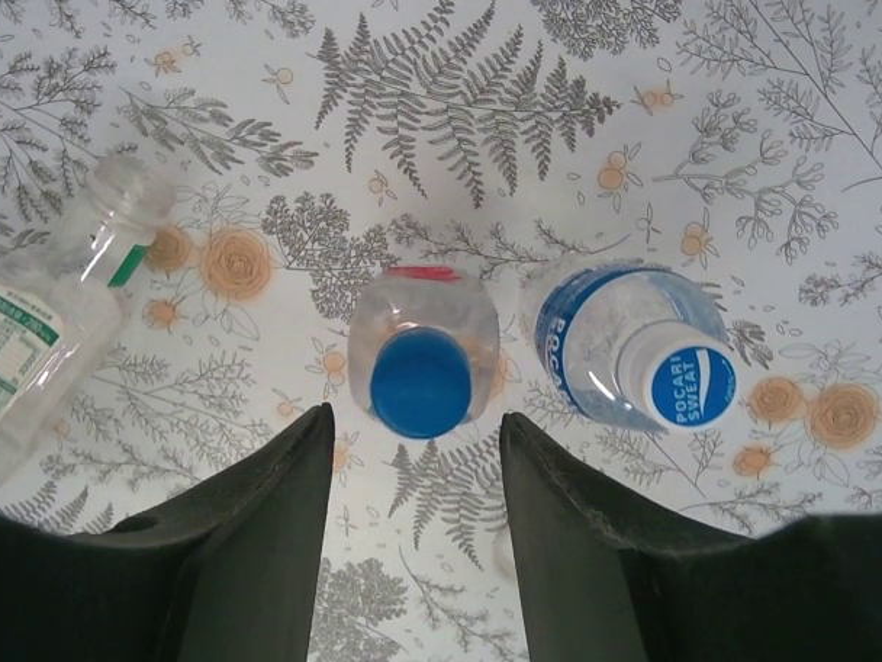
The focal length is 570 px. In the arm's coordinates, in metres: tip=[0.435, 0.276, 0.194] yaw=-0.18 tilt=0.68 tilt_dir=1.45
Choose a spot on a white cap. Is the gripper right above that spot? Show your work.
White cap: at (676, 373)
Where the gripper would land: (418, 412)
Offset right in the picture ≈ 0.075 m
Offset up in the picture ≈ 0.009 m
Picture right, in the arm's axes = (cos(yaw), sin(yaw)) = (cos(-0.18), sin(-0.18)) = (0.984, -0.179)
Picture up, in the arm's axes = (-sin(yaw), cos(yaw)) = (0.179, 0.984)
Move = offset right × picture right + offset up × picture up = 0.075 × (0.984, -0.179) + 0.009 × (0.179, 0.984) = (0.075, -0.005) m
New position = tip + move = (0.435, 0.276) + (0.075, -0.005) = (0.510, 0.271) m
Length of the move = √(0.075² + (-0.005)²) = 0.075 m
Lined up (within 0.02 m)? 0.075 ≥ 0.02, so no
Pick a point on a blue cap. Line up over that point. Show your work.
Blue cap: at (422, 376)
Where the gripper would land: (418, 412)
Offset right in the picture ≈ 0.001 m
Offset up in the picture ≈ 0.010 m
Picture right, in the arm's axes = (cos(yaw), sin(yaw)) = (cos(-0.18), sin(-0.18)) = (0.984, -0.179)
Picture up, in the arm's axes = (-sin(yaw), cos(yaw)) = (0.179, 0.984)
Move = offset right × picture right + offset up × picture up = 0.001 × (0.984, -0.179) + 0.010 × (0.179, 0.984) = (0.003, 0.010) m
New position = tip + move = (0.435, 0.276) + (0.003, 0.010) = (0.438, 0.286) m
Length of the move = √(0.003² + 0.010²) = 0.010 m
Lined up already (within 0.02 m)? 0.010 < 0.02, so yes
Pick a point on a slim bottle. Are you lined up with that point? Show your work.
Slim bottle: at (45, 311)
Where the gripper would land: (418, 412)
Offset right in the picture ≈ -0.191 m
Offset up in the picture ≈ 0.011 m
Picture right, in the arm's axes = (cos(yaw), sin(yaw)) = (cos(-0.18), sin(-0.18)) = (0.984, -0.179)
Picture up, in the arm's axes = (-sin(yaw), cos(yaw)) = (0.179, 0.984)
Move = offset right × picture right + offset up × picture up = -0.191 × (0.984, -0.179) + 0.011 × (0.179, 0.984) = (-0.186, 0.045) m
New position = tip + move = (0.435, 0.276) + (-0.186, 0.045) = (0.249, 0.321) m
Length of the move = √((-0.186)² + 0.045²) = 0.191 m
Lined up (within 0.02 m)? 0.191 ≥ 0.02, so no
